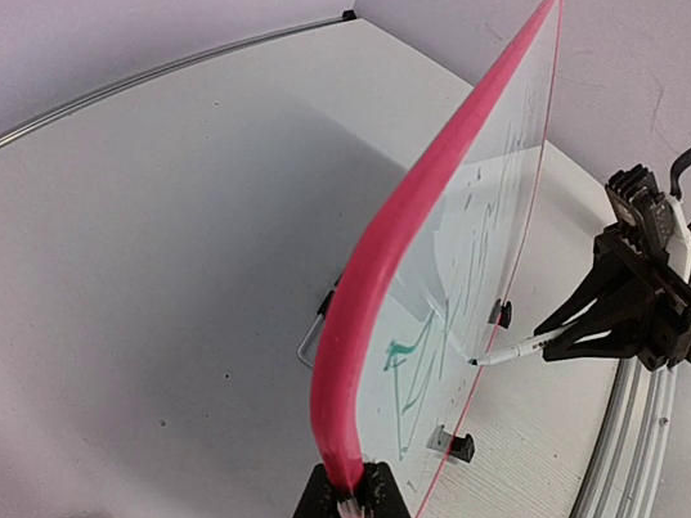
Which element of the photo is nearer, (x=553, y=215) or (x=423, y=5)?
(x=553, y=215)

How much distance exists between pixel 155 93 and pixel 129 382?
15.07 inches

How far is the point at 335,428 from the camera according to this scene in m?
0.065

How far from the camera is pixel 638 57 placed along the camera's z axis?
0.585 m

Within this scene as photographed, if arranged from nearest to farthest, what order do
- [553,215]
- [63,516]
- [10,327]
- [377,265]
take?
[377,265] → [63,516] → [10,327] → [553,215]

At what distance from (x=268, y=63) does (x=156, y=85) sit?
18.1 centimetres

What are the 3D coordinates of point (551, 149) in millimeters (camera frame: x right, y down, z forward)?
(376, -200, 724)

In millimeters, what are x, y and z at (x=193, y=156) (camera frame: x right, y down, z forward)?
(-170, -114, 461)

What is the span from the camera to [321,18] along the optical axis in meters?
0.817

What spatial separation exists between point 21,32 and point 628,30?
2.925 feet

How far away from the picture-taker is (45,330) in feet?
0.988

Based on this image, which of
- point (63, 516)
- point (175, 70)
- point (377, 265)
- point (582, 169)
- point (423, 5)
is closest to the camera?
point (377, 265)

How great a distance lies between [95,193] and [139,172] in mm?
53

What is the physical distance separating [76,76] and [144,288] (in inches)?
13.21

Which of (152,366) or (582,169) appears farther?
(582,169)

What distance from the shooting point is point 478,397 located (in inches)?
15.05

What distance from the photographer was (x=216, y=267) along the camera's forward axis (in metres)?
0.388

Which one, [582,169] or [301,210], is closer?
[301,210]

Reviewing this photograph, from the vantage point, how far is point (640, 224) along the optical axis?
0.681ft

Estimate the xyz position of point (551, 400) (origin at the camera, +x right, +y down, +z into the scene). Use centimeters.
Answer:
(21.2, 14.7, 40.3)

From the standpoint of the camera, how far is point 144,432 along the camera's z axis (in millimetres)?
285

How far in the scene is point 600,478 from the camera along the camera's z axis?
1.155 feet

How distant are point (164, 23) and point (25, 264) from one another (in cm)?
39.5
